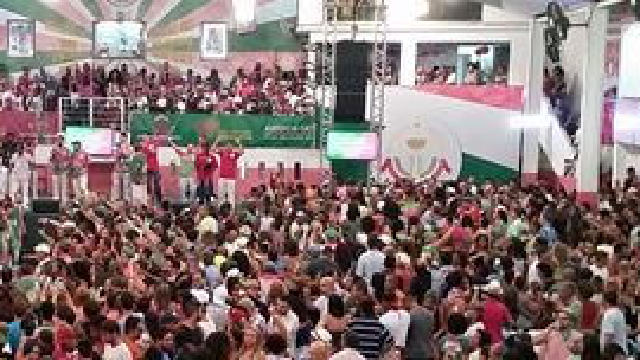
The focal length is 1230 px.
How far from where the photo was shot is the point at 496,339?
910 cm

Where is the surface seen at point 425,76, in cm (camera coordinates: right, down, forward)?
(235, -233, 2863)

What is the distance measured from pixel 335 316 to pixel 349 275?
8.99 ft

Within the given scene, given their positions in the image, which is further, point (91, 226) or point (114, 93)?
point (114, 93)

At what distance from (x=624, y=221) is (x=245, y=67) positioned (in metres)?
15.2

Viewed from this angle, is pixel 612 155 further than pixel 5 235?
Yes

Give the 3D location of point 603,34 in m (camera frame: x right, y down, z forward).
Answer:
(4.28, -2.22, 19.73)

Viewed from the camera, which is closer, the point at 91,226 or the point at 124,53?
the point at 91,226

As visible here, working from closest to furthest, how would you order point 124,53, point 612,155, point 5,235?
point 5,235 → point 612,155 → point 124,53

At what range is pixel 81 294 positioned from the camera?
28.4 feet

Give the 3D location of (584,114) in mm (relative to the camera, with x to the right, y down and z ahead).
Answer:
(4061, -1004, 19973)

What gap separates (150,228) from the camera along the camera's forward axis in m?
14.0

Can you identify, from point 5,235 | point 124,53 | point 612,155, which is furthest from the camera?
point 124,53

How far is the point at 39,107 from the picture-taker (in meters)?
23.7

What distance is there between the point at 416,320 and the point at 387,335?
0.22 m

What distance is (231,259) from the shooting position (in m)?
11.4

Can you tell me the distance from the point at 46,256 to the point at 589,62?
438 inches

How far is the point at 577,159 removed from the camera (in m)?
21.1

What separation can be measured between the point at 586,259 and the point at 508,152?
12.5 m

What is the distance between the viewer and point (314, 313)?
879cm

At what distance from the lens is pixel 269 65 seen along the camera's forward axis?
2949cm

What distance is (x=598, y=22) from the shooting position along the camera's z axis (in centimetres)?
1975

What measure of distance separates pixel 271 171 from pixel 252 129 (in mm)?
896
